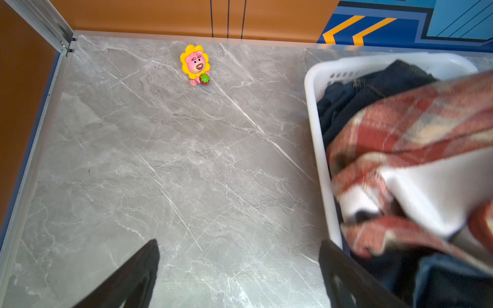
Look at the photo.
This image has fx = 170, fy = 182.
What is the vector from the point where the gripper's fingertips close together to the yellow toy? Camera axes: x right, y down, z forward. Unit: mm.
(-84, -209, 224)
